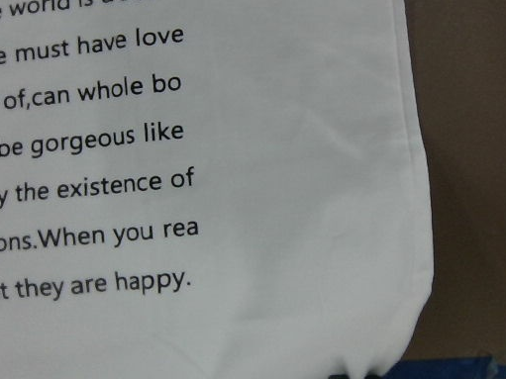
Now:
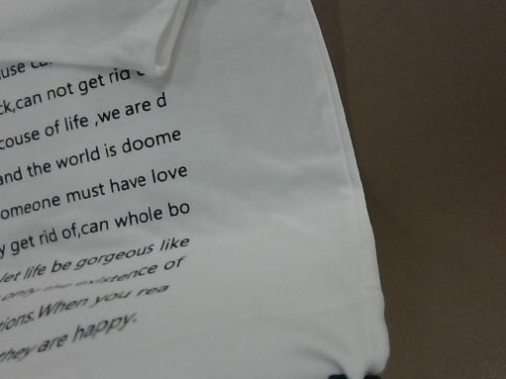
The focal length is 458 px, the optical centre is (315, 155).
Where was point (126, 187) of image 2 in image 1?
[98, 47]
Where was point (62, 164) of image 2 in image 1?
[16, 9]
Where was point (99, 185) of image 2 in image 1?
[62, 41]
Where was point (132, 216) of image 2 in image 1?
[101, 85]
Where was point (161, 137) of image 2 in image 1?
out of view
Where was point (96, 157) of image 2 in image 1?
[63, 4]
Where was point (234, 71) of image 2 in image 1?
out of view
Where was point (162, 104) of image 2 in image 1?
out of view
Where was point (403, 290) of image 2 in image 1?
[453, 214]
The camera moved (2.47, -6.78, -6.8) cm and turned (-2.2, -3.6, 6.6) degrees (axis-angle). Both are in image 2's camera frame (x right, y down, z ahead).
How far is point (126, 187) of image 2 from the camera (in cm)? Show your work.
Match in image 1: (98, 47)
Lens distortion: small
With the camera's turn undone = (98, 47) rotated by (2.2, 3.6, -6.6) degrees = (119, 55)
Parallax in y = 55 - 187 = -132 px
Pixels from centre = 55 - 155 = -100 px
Depth = (focal length * move down - pixels from centre * move ahead) / parallax = (458 * (-6.78) - (-100) * (-6.8)) / (-132) = (-3105.24 - 680) / (-132) = -3785.24 / (-132) = 28.7 cm
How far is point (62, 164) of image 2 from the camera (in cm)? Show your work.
Match in image 1: (16, 9)
Lens distortion: small
With the camera's turn undone = (16, 9) rotated by (2.2, 3.6, -6.6) degrees = (37, 28)
Parallax in y = 28 - 164 = -136 px
Pixels from centre = 28 - 155 = -127 px
Depth = (focal length * move down - pixels from centre * move ahead) / parallax = (458 * (-6.78) - (-127) * (-6.8)) / (-136) = (-3105.24 - 863.6) / (-136) = -3968.84 / (-136) = 29.2 cm
